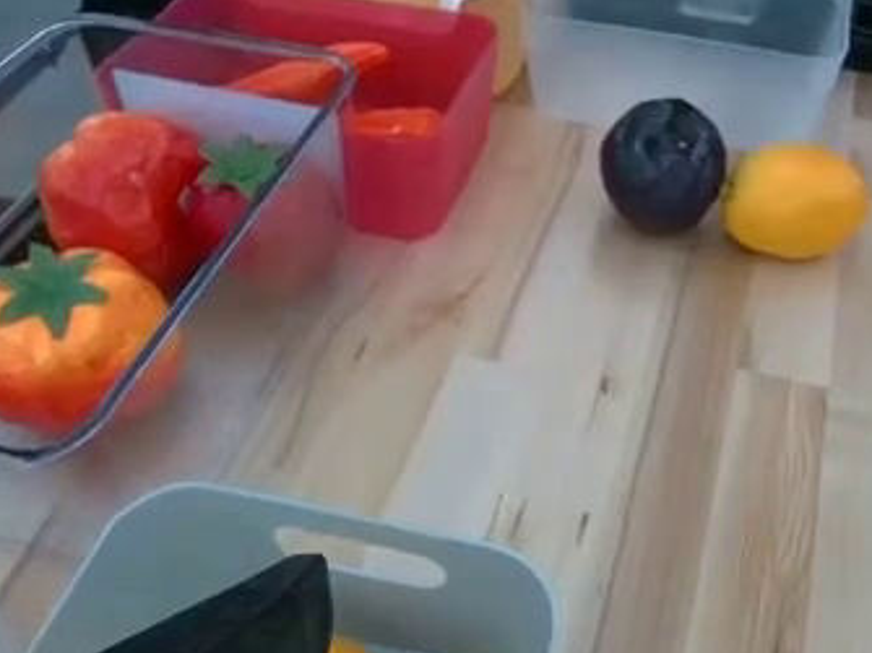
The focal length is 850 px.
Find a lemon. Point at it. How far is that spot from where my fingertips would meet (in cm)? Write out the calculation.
Where the fingertips would meet: at (617, 598), depth: about 11.0 cm
Lemon: at (795, 204), depth: about 42.1 cm
Ahead = object depth - fingertip depth = 42.1 - 11.0 = 31.1 cm
Right of the fingertips: about 11.8 cm
Down from the fingertips: about -14.3 cm
Total distance = sqrt(ahead^2 + right^2 + down^2) = sqrt(31.1^2 + 11.8^2 + (-14.3)^2) = 36.2 cm
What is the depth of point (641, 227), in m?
0.451
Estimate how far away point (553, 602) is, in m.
0.239
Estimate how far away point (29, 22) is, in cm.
221.9
